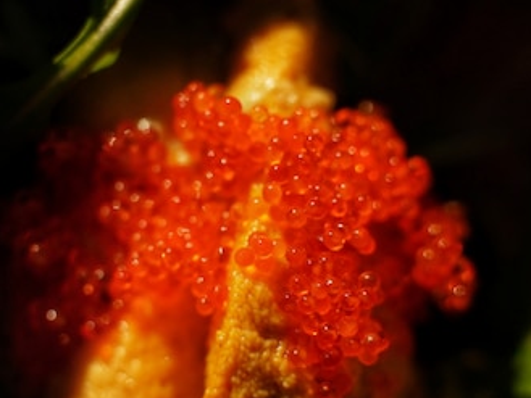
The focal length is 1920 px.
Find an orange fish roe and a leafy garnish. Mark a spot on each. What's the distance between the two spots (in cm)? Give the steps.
Orange fish roe: at (204, 210), depth ≈ 13.4 cm
Leafy garnish: at (97, 26), depth ≈ 13.3 cm
Gap across the image ≈ 1.5 cm
Depth gap = 13.4 − 13.3 = 0.1 cm
Distance = √(gap across the image² + depth gap²) = √(1.5² + 0.1²) = 1.5 cm
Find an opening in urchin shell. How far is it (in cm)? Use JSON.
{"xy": [396, 52], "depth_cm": 15.4}
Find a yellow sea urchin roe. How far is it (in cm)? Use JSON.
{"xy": [228, 300], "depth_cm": 12.7}
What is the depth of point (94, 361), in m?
0.133
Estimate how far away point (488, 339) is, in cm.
14.8
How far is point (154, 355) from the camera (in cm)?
13.3
